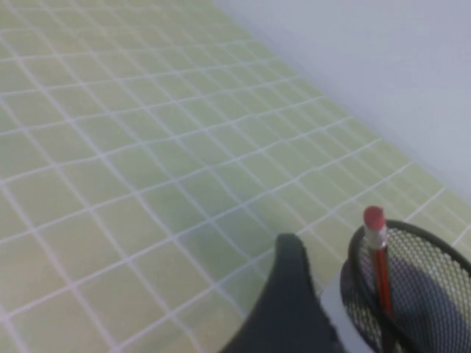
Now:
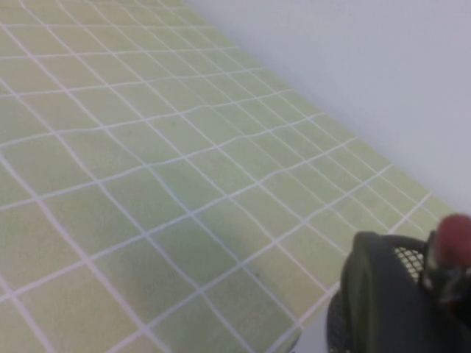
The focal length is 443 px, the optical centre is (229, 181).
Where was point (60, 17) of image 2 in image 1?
[132, 41]
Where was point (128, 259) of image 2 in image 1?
[200, 237]
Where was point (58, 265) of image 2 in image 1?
[154, 240]
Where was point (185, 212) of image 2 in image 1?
[238, 203]
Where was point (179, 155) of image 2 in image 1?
[232, 158]
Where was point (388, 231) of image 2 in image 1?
[403, 219]
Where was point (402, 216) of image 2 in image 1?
[417, 207]
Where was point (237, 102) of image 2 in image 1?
[277, 110]
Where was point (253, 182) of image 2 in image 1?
[290, 179]
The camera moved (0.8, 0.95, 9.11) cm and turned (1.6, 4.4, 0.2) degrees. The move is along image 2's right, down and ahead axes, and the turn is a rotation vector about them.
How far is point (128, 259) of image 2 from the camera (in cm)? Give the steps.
In image 1: (200, 237)
Lens distortion: small
With the camera's turn undone = (200, 237) rotated by (-1.6, -4.4, -0.2) degrees = (166, 250)
Disparity in x = 166 − 128 = 38 px
Pixels from centre = 166 − 229 = -63 px
Depth = (focal length × move right − pixels from centre × move ahead) ÷ disparity = (443 × 0.8 − (-63) × 9.11) ÷ 38 = (354.4 − (-573.93)) ÷ 38 = 928.33 ÷ 38 = 24.4 cm
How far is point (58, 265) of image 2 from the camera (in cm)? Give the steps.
In image 1: (154, 240)
Lens distortion: small
With the camera's turn undone = (154, 240) rotated by (-1.6, -4.4, -0.2) degrees = (118, 254)
Disparity in x = 118 − 58 = 60 px
Pixels from centre = 118 − 229 = -111 px
Depth = (focal length × move right − pixels from centre × move ahead) ÷ disparity = (443 × 0.8 − (-111) × 9.11) ÷ 60 = (354.4 − (-1011.21)) ÷ 60 = 1365.61 ÷ 60 = 22.8 cm
